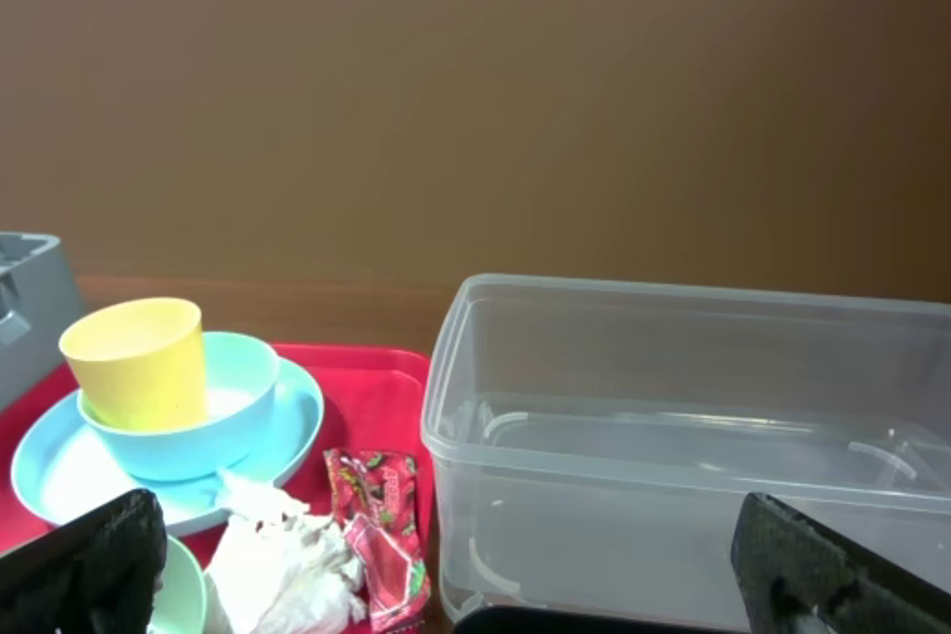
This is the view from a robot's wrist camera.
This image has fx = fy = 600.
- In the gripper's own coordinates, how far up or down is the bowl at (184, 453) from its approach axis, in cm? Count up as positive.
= -14
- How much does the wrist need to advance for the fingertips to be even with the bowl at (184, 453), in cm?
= 19
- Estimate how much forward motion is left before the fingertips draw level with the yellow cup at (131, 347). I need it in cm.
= 22
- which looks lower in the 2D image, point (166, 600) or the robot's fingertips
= point (166, 600)
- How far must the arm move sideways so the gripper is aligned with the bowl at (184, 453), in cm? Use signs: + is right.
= -15
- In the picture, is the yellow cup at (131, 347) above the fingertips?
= yes
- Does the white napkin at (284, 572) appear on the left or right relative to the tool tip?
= left
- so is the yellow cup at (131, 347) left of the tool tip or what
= yes
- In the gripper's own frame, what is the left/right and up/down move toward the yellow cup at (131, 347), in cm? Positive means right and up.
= [-18, -9]
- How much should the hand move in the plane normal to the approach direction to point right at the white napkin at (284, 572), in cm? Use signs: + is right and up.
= [-8, -15]
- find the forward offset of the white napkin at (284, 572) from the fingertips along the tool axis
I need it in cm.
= 12
